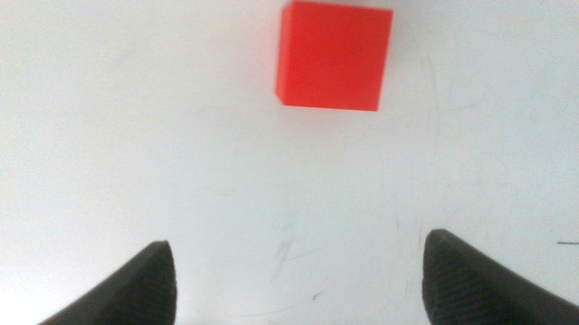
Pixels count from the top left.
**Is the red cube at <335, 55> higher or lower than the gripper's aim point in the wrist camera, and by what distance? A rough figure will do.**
49 millimeters up

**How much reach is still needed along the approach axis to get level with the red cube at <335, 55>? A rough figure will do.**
109 millimeters

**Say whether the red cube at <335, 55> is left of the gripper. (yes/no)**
no

